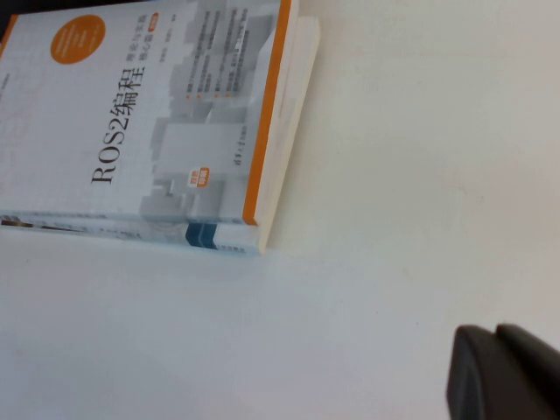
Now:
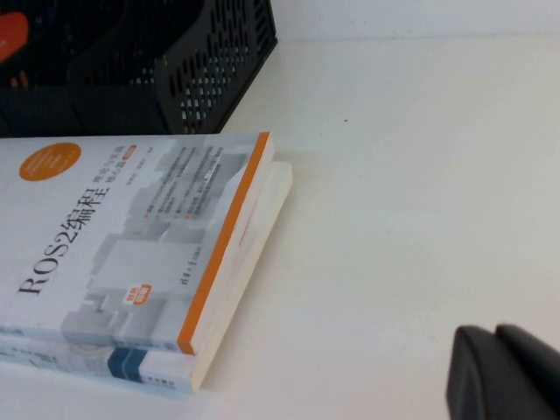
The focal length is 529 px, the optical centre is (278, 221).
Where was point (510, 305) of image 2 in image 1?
[533, 151]
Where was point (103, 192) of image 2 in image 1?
[140, 71]
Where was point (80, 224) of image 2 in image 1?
[127, 109]
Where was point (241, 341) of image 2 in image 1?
[292, 204]
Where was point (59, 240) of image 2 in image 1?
[113, 127]
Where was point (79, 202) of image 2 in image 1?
[120, 85]
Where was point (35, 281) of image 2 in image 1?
[104, 170]
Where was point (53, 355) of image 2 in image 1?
[137, 233]
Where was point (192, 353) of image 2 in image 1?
[255, 224]
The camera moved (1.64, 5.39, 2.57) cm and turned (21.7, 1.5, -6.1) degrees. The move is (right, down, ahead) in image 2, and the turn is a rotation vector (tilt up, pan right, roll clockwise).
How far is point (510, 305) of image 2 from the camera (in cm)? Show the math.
Match in image 1: (533, 151)
Lens distortion: small
With the camera's turn undone = (533, 151) rotated by (-21.7, -1.5, 6.1) degrees = (519, 382)
Disparity in y = 382 - 305 = 77 px
Pixels from centre = 382 - 221 = 161 px
Depth = (focal length · move down - pixels from centre · move ahead) / disparity = (529 · 5.39 - 161 · 2.57) / 77 = (2851.31 - 413.77) / 77 = 2437.54 / 77 = 31.7 cm
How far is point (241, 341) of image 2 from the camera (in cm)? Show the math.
Match in image 1: (292, 204)
Lens distortion: small
With the camera's turn undone = (292, 204) rotated by (-21.7, -1.5, 6.1) degrees = (269, 413)
Disparity in y = 413 - 341 = 72 px
Pixels from centre = 413 - 221 = 192 px
Depth = (focal length · move down - pixels from centre · move ahead) / disparity = (529 · 5.39 - 192 · 2.57) / 72 = (2851.31 - 493.44) / 72 = 2357.87 / 72 = 32.7 cm
